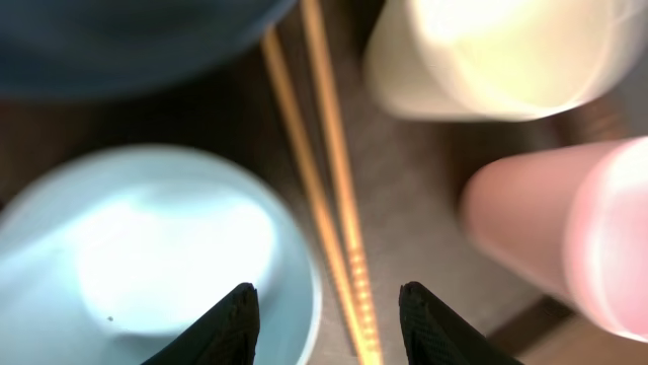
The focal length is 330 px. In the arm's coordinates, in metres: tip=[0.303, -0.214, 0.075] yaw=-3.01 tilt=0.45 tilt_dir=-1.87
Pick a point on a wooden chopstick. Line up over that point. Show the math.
Wooden chopstick: pixel (358, 268)
Spot straight below the gripper: (304, 259)
Error right in the image ≈ 0.036 m
Error up in the image ≈ -0.018 m
Image right, in the arm's axes = (cos(yaw), sin(yaw)) = (cos(-3.01), sin(-3.01)) = (-0.991, -0.131)
Image up, in the arm's axes = (-sin(yaw), cos(yaw)) = (0.131, -0.991)
Move = error right × image right + error up × image up = 0.036 × (-0.991, -0.131) + (-0.018) × (0.131, -0.991) = (-0.038, 0.013) m
Goal = tip + move = (0.303, -0.214) + (-0.038, 0.013) = (0.265, -0.201) m
Length of the move = √((-0.038)² + 0.013²) = 0.040 m
Lined up to begin with (within 0.02 m)? 0.040 ≥ 0.02, so no
